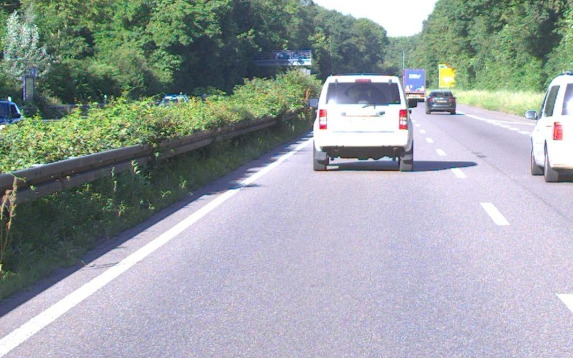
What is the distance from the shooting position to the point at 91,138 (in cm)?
2412

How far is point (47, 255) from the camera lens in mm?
16587

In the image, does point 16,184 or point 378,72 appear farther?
point 378,72

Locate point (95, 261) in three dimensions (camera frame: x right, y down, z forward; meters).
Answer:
(-1.64, 0.70, 17.40)

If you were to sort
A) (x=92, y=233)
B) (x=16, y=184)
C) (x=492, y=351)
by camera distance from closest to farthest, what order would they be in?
(x=492, y=351) < (x=16, y=184) < (x=92, y=233)

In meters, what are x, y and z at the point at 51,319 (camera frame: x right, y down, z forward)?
(-1.53, 0.91, 13.19)

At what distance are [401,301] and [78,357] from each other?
3.73m

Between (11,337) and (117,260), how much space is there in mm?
5338

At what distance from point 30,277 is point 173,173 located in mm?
12437

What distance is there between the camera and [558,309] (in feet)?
45.9

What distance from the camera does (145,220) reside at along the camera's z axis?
21917 millimetres

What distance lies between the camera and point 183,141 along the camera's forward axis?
2868 centimetres

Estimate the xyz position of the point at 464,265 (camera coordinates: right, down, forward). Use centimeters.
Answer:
(155, 76, 1748)

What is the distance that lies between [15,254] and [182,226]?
6.08 metres

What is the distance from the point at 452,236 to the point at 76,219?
13.3 ft

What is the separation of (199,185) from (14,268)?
37.4 ft

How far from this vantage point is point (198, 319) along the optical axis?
43.9ft

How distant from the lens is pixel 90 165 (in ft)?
68.5

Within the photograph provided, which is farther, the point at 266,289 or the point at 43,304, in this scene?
the point at 266,289

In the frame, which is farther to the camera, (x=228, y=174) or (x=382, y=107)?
(x=382, y=107)

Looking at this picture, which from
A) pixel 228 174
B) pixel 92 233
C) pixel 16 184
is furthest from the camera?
pixel 228 174

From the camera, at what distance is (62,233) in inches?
720

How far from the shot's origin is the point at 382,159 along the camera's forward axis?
118ft
